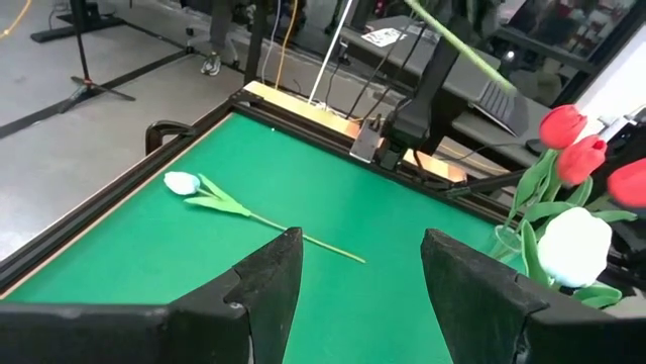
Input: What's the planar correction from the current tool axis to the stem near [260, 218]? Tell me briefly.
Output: The gripper should go 116mm left and 173mm down.
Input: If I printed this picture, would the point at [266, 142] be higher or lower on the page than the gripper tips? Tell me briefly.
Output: The point at [266, 142] is higher in the picture.
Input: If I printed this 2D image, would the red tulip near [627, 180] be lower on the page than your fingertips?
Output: No.
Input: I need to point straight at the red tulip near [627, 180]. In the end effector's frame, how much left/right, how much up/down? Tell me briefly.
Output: Shift 263mm right and 41mm down.
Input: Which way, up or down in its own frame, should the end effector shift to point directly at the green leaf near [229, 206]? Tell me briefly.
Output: Go down.
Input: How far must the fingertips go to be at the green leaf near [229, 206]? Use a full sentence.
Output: Right now, the green leaf near [229, 206] is 435mm from the gripper tips.
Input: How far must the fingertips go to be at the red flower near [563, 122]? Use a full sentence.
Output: Right now, the red flower near [563, 122] is 305mm from the gripper tips.
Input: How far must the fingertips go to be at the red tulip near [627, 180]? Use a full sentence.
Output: Right now, the red tulip near [627, 180] is 322mm from the gripper tips.
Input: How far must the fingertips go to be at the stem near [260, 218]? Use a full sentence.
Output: Right now, the stem near [260, 218] is 430mm from the gripper tips.
